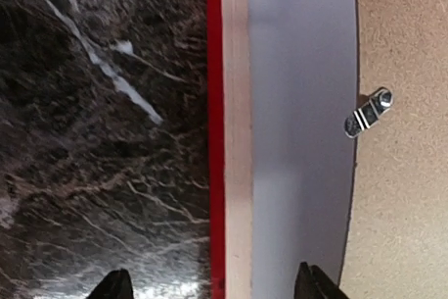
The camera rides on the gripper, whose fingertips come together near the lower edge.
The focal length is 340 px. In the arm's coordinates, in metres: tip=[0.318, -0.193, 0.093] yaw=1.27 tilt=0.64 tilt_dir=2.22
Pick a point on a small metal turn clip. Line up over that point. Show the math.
Small metal turn clip: pixel (366, 116)
Spot straight below the gripper: (153, 227)
Gap right in the picture: about 0.051 m
Gap up in the picture: about 0.051 m
Picture right, in the arm's axes = (cos(yaw), sin(yaw)) = (cos(1.27), sin(1.27)) = (0.296, 0.955)
Picture up, in the arm's axes = (-sin(yaw), cos(yaw)) = (-0.955, 0.296)
Move = gap right * picture right + gap up * picture up = 0.051 * (0.296, 0.955) + 0.051 * (-0.955, 0.296) = (-0.034, 0.064) m
Goal = tip + move = (0.318, -0.193) + (-0.034, 0.064) = (0.284, -0.129) m
Distance to move = sqrt((-0.034)^2 + 0.064^2) = 0.072 m
Lined up before moving (within 0.02 m)? 0.072 >= 0.02, so no
